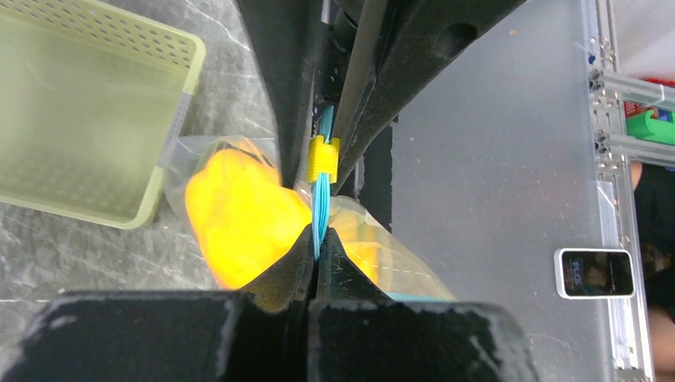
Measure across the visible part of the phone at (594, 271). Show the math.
Real size ≈ 7.7 cm
Edges: (594, 249), (594, 298)
Size in pixels = 298 − 249 = 49 px
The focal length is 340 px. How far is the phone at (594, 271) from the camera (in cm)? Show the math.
Depth = focal length × real size / size in pixels = 340 × 7.7 / 49 = 53.4 cm
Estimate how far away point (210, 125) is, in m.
0.427
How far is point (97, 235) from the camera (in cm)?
37.6
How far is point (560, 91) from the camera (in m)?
0.599
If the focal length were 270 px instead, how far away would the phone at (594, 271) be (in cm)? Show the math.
Depth = focal length × real size / size in pixels = 270 × 7.7 / 49 = 42.4 cm
